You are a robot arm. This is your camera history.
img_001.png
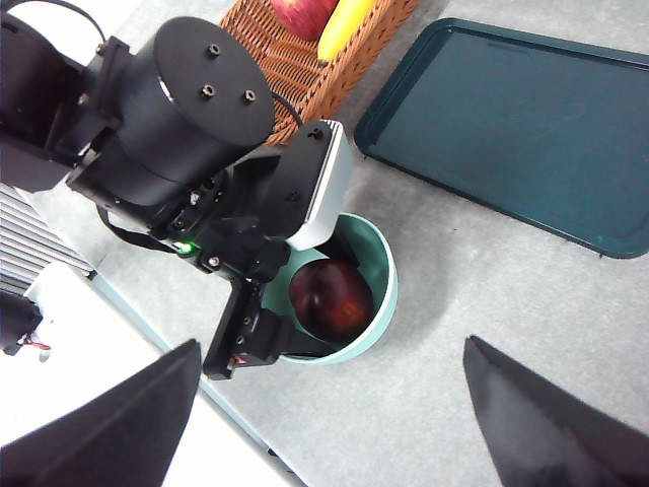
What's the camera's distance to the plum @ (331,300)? 0.315 m
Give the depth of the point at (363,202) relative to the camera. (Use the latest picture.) 0.416 m
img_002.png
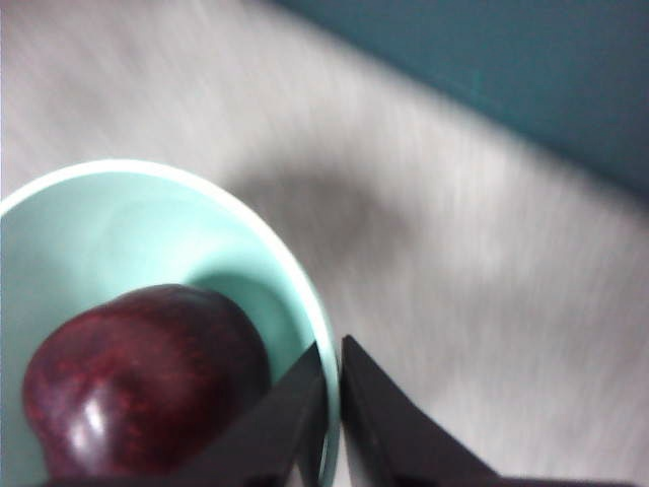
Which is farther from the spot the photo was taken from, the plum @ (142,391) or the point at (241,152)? the point at (241,152)
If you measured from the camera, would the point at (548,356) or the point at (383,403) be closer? the point at (383,403)
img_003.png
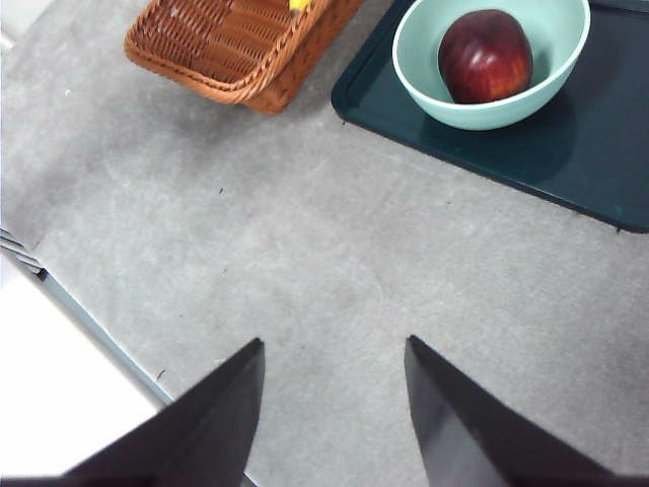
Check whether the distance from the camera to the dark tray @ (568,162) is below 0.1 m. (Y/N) N
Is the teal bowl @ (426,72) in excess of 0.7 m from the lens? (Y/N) N
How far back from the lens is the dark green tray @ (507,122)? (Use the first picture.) 0.385 m
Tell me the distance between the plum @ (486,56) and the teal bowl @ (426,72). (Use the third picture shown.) 0.058 m
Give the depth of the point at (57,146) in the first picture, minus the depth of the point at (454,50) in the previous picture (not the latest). 0.041 m
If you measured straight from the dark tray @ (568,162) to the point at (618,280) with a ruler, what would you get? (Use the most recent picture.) 0.081 m
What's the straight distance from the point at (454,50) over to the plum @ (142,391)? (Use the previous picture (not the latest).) 0.151 m
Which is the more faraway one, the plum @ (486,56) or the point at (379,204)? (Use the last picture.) the point at (379,204)
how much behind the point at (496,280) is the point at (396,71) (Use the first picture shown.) 0.114 m
